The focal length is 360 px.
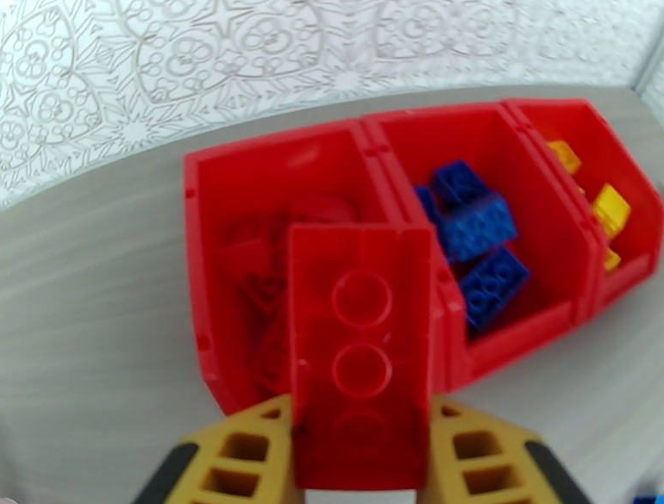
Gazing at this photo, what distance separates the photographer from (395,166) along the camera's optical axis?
8.17 inches

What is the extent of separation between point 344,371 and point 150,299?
0.749 ft

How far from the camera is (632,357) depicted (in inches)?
8.57

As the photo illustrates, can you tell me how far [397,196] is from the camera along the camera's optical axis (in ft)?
0.66

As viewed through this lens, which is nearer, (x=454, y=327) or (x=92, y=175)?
(x=454, y=327)

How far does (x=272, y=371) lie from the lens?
8.26 inches

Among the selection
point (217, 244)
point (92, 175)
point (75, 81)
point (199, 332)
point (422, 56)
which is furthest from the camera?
point (422, 56)

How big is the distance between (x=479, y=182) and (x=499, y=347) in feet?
0.46

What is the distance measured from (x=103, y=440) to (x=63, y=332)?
10.1 centimetres

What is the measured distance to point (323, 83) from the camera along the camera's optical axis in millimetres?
361

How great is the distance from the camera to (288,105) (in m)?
0.37

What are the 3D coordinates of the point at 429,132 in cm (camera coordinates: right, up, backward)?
(7.0, 8.7, -24.5)

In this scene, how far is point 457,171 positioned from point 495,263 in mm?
86

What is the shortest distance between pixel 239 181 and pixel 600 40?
22.04 inches

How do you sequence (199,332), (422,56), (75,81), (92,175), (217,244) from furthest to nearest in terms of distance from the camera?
(422,56), (92,175), (75,81), (217,244), (199,332)

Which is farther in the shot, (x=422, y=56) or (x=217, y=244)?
(x=422, y=56)

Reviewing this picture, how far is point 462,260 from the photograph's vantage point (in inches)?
9.84

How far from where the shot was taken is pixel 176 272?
0.26 m

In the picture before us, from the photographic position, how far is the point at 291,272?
0.08m

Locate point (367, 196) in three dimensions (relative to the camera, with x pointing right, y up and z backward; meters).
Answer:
(0.022, 0.035, -0.222)

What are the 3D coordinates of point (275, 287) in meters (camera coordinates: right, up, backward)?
(-0.036, -0.023, -0.232)

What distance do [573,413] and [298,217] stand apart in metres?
0.26

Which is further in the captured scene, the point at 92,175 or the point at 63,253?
the point at 92,175
